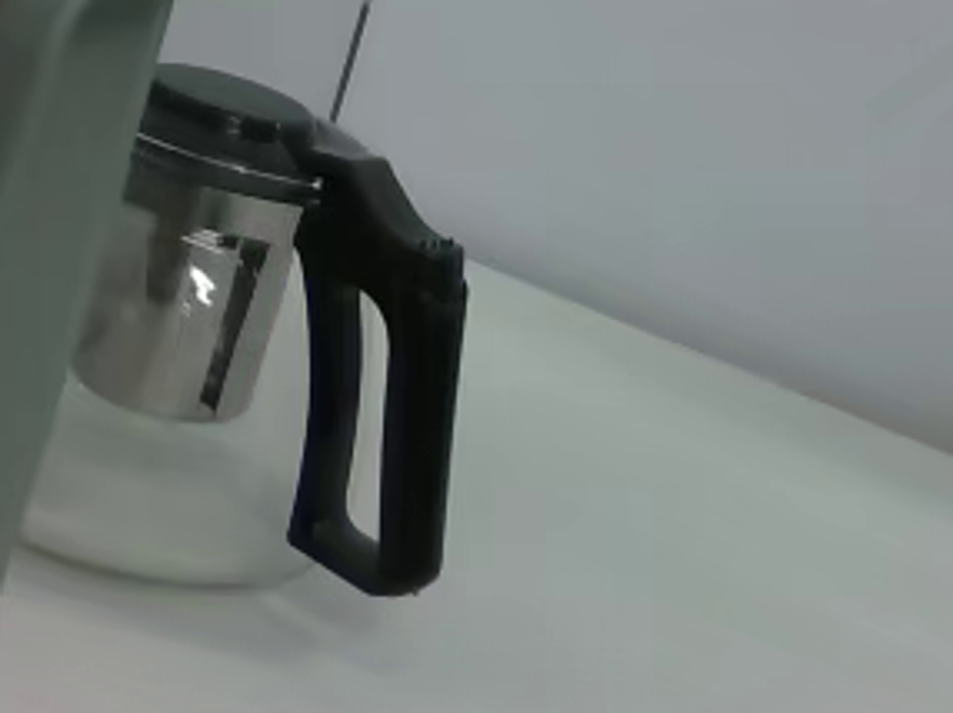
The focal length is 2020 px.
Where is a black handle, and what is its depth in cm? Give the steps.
Location: (368, 244)
Endpoints: (374, 594), (384, 161)
Size in the image = sqrt((384 - 374)^2 + (594 - 161)^2) = 433 px
Physical size ≈ 10.9 cm
Depth = focal length * physical size / size in the image = 2020 * 10.9 / 433 = 50.8 cm
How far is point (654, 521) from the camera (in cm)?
67.3
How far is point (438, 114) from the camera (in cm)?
93.4
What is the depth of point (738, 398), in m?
0.844
